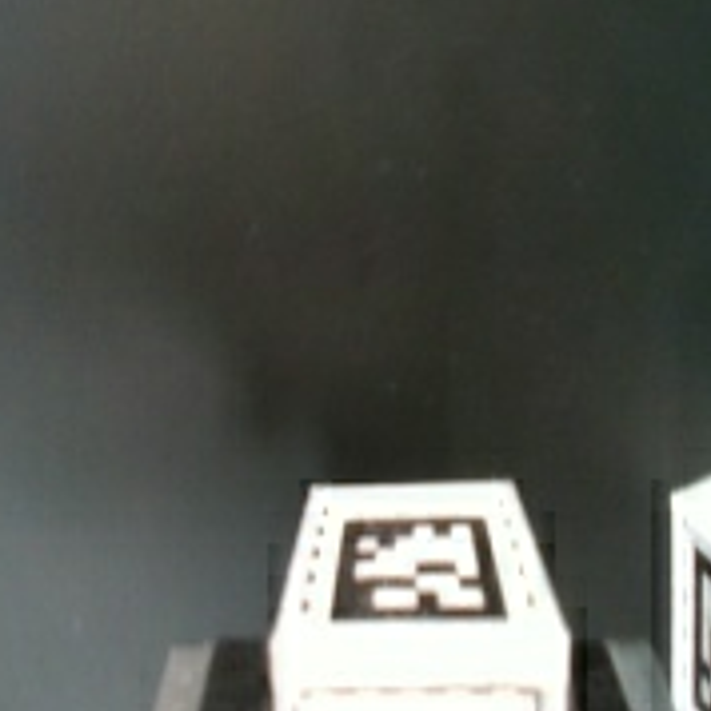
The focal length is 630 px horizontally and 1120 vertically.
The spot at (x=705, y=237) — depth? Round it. By my estimate, the spot at (x=705, y=237) is 12 cm from the camera.
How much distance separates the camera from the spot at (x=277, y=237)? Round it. Seen from the camera, the spot at (x=277, y=237) lies at a depth of 10 cm.
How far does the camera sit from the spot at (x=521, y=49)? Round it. Looking through the camera, the spot at (x=521, y=49) is about 11 cm away.
